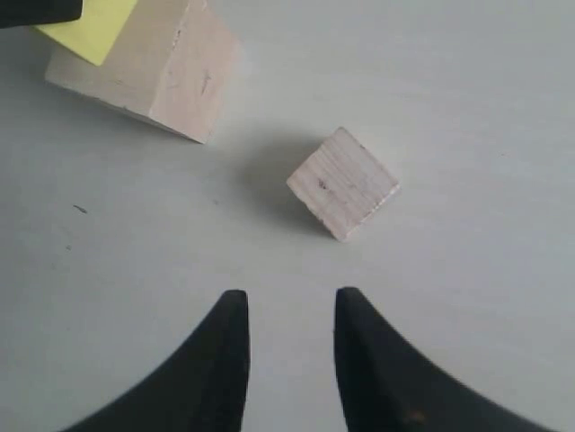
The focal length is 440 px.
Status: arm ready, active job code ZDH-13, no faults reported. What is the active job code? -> ZDH-13
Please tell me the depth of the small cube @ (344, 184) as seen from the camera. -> around 10.3 in
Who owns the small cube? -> I can't tell who owns it from the photo.
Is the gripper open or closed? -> The gripper is open.
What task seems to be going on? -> Picking up a wooden block
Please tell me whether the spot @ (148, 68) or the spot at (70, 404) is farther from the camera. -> the spot at (70, 404)
